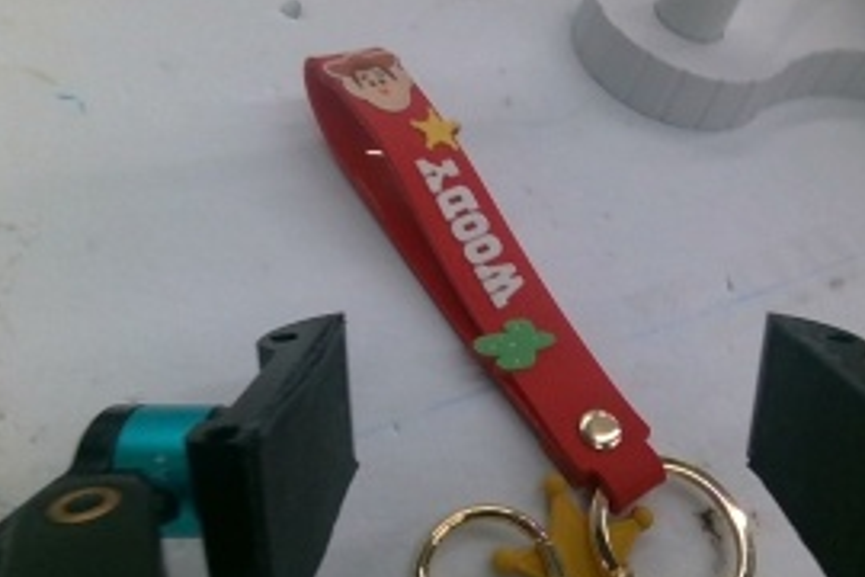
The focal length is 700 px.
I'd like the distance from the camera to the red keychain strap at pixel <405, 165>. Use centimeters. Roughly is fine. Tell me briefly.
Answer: The range from the camera to the red keychain strap at pixel <405, 165> is 14 cm.
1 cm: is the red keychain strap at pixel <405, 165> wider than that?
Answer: Yes
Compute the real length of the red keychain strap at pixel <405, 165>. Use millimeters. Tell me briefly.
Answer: Physically, the red keychain strap at pixel <405, 165> is about 105 mm in length.
